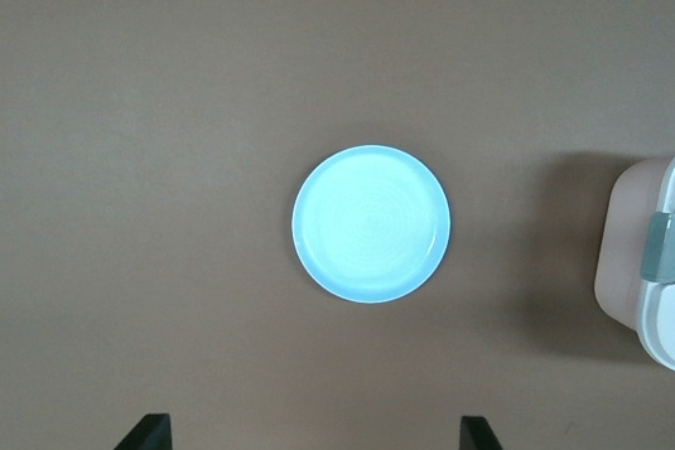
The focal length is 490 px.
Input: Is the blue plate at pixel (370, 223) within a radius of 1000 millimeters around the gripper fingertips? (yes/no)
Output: Yes
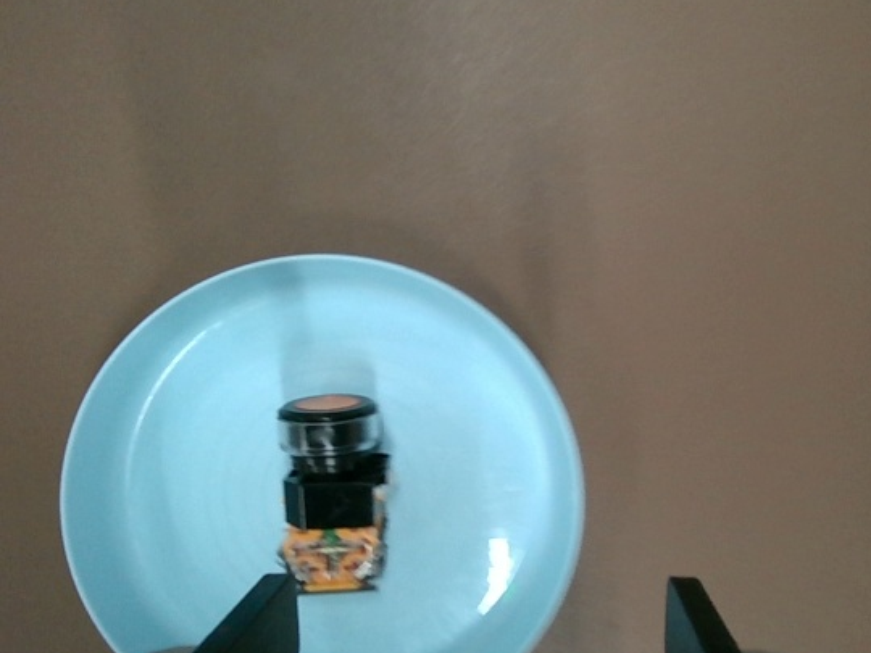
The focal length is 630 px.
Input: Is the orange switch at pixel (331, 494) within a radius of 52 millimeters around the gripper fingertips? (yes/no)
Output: No
